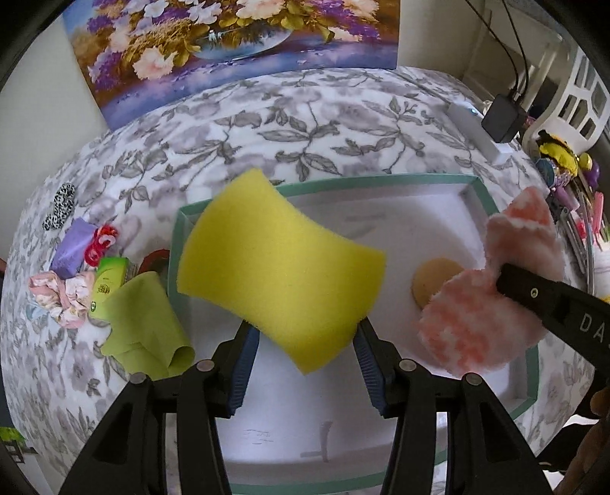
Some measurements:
Locate a yellow sponge with one point. Don't guess: give 'absent' if it isn't shown.
Answer: (278, 267)
Find the green cloth. Give the pixel, then the depth in centimeters. Don't guess: give 'absent' if it isn't shown.
Answer: (145, 324), 15.2 cm
